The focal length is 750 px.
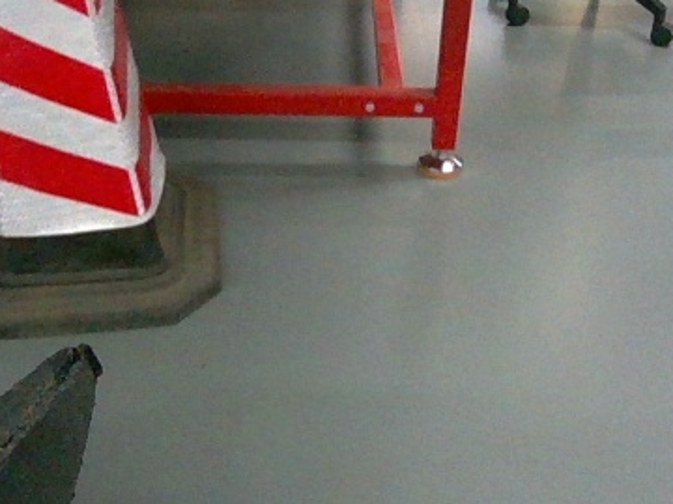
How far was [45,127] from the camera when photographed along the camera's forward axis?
0.896 m

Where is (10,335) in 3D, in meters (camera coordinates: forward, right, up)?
(0.944, -0.412, -0.105)

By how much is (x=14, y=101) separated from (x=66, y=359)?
34.51 inches

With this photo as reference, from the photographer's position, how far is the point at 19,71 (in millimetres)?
861

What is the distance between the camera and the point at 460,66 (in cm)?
118.8

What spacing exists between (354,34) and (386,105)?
0.729 m

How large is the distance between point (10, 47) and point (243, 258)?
0.426 meters

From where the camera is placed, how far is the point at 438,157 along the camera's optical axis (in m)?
1.291

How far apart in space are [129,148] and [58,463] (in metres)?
0.882

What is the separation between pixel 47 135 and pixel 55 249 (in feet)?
0.511

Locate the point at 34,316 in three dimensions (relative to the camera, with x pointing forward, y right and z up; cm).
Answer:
(94.2, -38.1, -8.1)

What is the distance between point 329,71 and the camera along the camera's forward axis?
1.676 m

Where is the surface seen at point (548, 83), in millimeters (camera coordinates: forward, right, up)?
(1651, 470, 377)

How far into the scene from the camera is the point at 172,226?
1062 millimetres

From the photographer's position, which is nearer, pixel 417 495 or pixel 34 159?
pixel 417 495

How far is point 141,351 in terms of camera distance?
0.934 meters

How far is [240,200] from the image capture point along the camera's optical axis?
1224mm

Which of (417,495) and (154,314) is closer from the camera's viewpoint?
(417,495)

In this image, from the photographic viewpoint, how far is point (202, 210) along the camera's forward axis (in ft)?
3.731

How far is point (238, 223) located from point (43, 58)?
407 mm
